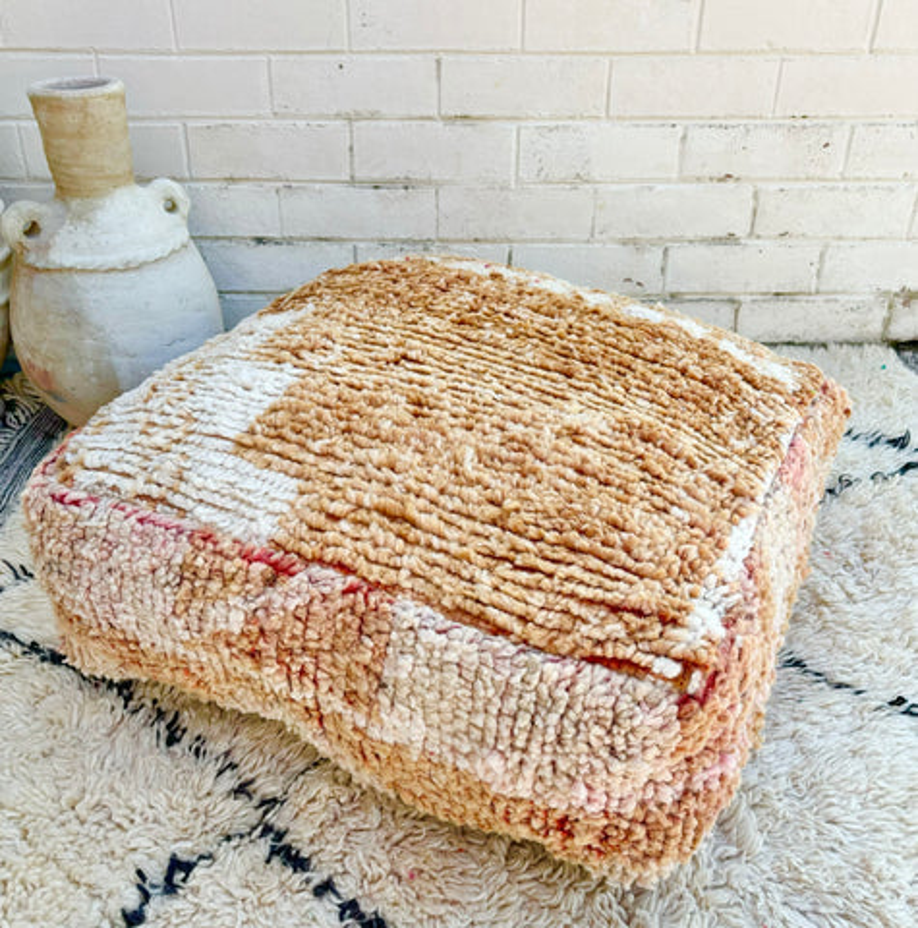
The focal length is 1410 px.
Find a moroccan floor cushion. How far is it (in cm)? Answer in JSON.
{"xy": [460, 542], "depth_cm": 123.8}
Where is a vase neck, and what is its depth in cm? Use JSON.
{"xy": [84, 134], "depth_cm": 161.4}
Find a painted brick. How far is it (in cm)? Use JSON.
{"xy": [192, 86], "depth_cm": 177.7}
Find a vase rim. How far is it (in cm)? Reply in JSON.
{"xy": [76, 86], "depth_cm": 165.8}
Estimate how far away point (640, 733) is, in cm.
115.2
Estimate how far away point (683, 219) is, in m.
1.886
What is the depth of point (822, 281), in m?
1.951
